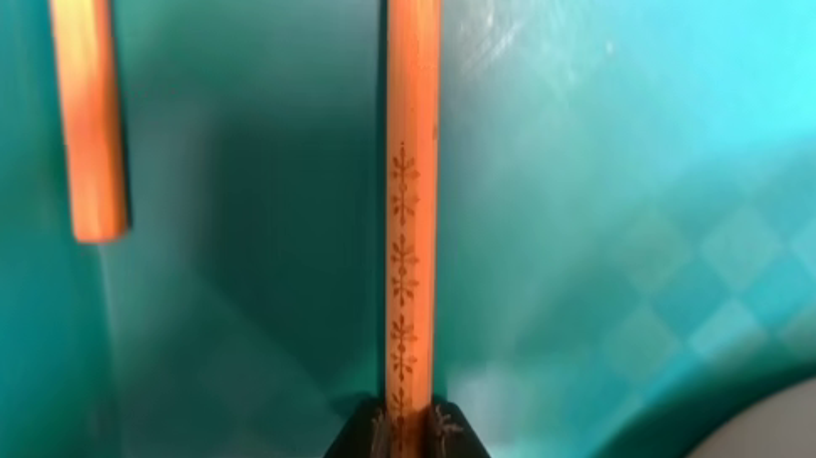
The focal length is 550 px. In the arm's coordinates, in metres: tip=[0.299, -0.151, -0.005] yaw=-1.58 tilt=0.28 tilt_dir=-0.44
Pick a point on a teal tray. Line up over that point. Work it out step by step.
Teal tray: pixel (694, 233)
Spot straight below the gripper: (403, 428)
Offset right in the picture ~ 0.052 m
Offset up in the picture ~ 0.033 m
Picture right, in the arm's axes = (cos(yaw), sin(yaw)) = (cos(-1.58), sin(-1.58)) = (-0.009, -1.000)
Picture up, in the arm's axes = (-sin(yaw), cos(yaw)) = (1.000, -0.009)
Move = offset right * picture right + offset up * picture up = 0.052 * (-0.009, -1.000) + 0.033 * (1.000, -0.009) = (0.033, -0.052) m
Goal = tip + move = (0.299, -0.151) + (0.033, -0.052) = (0.332, -0.203) m
Length of the move = sqrt(0.033**2 + (-0.052)**2) = 0.062 m
Lined up to begin with (within 0.02 m)? 0.062 >= 0.02, so no
